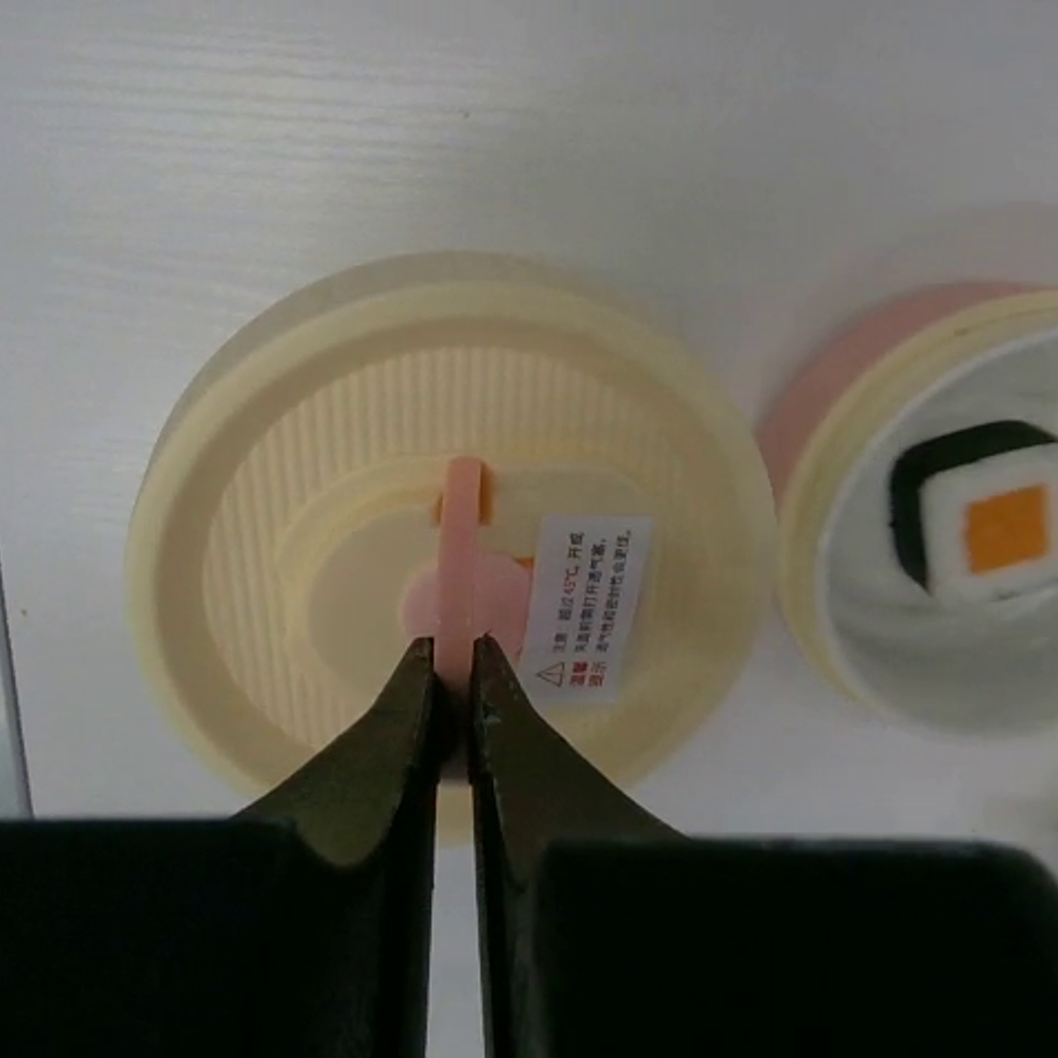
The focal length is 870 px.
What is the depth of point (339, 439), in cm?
14.0
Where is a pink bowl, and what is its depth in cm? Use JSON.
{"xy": [826, 399], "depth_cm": 20.9}
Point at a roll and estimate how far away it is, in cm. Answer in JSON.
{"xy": [1008, 527], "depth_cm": 21.8}
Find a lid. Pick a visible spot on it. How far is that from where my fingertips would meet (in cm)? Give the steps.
Where the fingertips would meet: at (454, 656), depth ~ 14.9 cm
Lid: at (277, 443), depth ~ 13.9 cm
Forward = object depth - fingertip depth = 13.9 - 14.9 = -1.0 cm
Right of the fingertips ~ -2.8 cm
Down from the fingertips ~ -3.5 cm
Total distance = sqrt(forward**2 + right**2 + down**2) = sqrt((-1.0)**2 + (-2.8)**2 + (-3.5)**2) = 4.6 cm
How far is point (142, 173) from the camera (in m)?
0.220
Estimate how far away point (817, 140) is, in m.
0.217
